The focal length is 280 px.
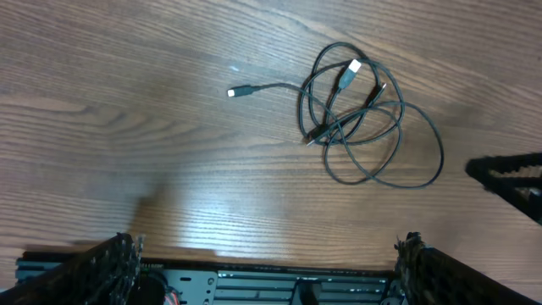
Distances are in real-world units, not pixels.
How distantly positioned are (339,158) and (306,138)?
6.3cm

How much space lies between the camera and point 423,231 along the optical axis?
495 mm

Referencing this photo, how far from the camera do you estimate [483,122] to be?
45.7 centimetres

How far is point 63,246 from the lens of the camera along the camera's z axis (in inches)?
14.39

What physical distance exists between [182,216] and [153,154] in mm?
97

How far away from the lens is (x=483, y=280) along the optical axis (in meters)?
0.065

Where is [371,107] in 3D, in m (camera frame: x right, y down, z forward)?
(0.144, -0.066, 0.397)

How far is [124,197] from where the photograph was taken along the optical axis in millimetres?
365

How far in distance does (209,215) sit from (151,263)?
10.0cm

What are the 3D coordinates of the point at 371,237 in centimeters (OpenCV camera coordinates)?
(17.2, 14.6, 47.3)

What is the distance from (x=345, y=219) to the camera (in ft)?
1.478

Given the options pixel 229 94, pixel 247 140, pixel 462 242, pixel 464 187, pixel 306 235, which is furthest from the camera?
pixel 462 242

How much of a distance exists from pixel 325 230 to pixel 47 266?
0.388m

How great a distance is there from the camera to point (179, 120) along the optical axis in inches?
13.92

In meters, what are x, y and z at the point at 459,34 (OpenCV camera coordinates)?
(0.278, -0.176, 0.404)

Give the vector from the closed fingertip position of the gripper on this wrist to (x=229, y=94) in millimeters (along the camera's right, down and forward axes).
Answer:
(-52, -108, 255)

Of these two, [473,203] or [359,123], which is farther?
[473,203]

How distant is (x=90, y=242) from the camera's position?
0.372m

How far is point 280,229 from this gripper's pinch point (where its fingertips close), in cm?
34.6

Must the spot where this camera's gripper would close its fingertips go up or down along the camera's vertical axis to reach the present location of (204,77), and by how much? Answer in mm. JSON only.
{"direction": "up", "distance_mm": 129}

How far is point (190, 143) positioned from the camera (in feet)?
1.195

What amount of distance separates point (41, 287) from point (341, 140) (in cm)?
38.2

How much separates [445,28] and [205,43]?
344 mm

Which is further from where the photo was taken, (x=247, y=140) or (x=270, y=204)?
(x=270, y=204)

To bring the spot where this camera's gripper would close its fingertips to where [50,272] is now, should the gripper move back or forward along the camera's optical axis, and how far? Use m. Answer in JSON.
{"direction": "back", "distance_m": 0.029}

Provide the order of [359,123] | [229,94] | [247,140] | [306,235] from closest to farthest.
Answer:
[229,94]
[247,140]
[359,123]
[306,235]

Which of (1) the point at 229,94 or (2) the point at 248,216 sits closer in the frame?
(1) the point at 229,94
